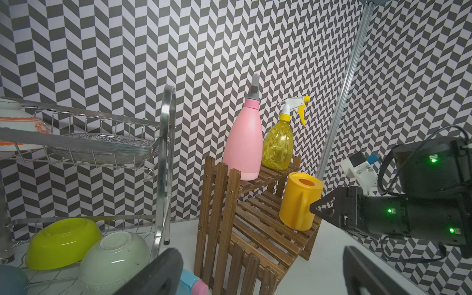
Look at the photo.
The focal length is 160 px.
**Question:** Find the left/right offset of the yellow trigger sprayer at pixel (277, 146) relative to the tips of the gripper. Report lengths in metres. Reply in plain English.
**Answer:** Centering the tool tip on the yellow trigger sprayer at pixel (277, 146) calls for a sideways translation of 0.085 m to the right.

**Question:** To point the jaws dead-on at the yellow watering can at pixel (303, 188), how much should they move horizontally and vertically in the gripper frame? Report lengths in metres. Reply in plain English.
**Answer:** To center the yellow watering can at pixel (303, 188) on the tool axis, the gripper moves 0.138 m to the right and 0.158 m down.

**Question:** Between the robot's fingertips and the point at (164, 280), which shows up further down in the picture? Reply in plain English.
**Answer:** In the picture, the point at (164, 280) appears further down.

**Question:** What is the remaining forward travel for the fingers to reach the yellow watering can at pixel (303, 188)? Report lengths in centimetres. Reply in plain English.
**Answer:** Depth-wise, along the approach, the yellow watering can at pixel (303, 188) lies in front of the fingers by 25.5 cm.

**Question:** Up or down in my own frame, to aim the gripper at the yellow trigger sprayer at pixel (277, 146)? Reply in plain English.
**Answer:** In the end effector's frame, the vertical direction toward the yellow trigger sprayer at pixel (277, 146) is down.

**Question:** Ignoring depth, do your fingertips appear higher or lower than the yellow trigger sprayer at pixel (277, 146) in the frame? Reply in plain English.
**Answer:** In the frame, the fingertips appear lower than the yellow trigger sprayer at pixel (277, 146).

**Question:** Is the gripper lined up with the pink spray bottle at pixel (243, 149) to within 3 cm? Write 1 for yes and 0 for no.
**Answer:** 0

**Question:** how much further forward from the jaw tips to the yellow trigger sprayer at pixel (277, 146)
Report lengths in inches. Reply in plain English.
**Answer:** Measured along the approach axis, the fingertips are short of the yellow trigger sprayer at pixel (277, 146) by 13.3 in.

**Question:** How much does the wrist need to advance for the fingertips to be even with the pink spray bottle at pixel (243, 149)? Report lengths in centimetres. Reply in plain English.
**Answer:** Looking down the gripper's axis, the fingertips are behind the pink spray bottle at pixel (243, 149) by 22.4 cm.

